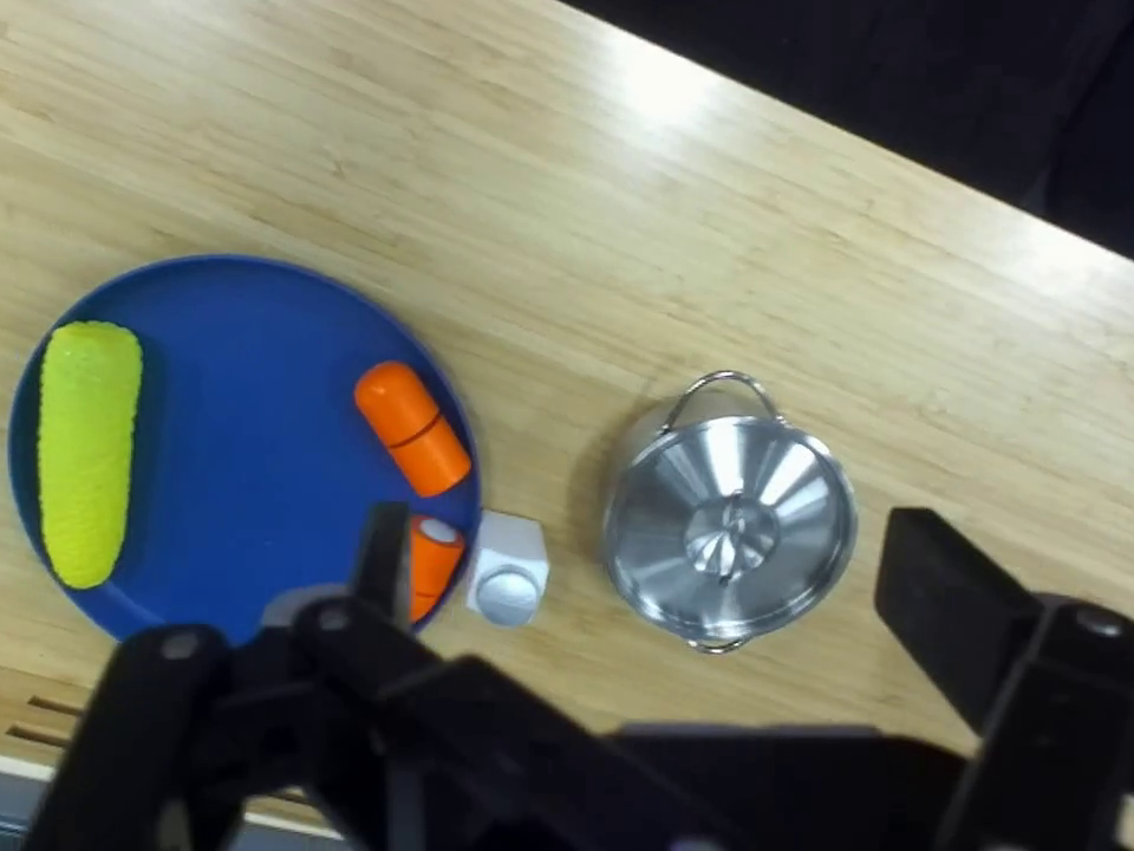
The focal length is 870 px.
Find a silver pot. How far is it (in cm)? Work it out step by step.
Position in the image: (730, 518)
Edge pixels: (628, 430), (811, 606)
Size in pixels = √((811 − 628)² + (606 − 430)²) = 254 px
True size ≈ 12.6 cm
Depth = focal length × true size ÷ size in pixels = 870 × 12.6 ÷ 254 = 43.2 cm
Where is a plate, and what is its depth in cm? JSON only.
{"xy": [262, 471], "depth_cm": 47.3}
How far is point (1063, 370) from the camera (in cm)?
45.1
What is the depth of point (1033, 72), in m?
1.16
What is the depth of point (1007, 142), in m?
1.20
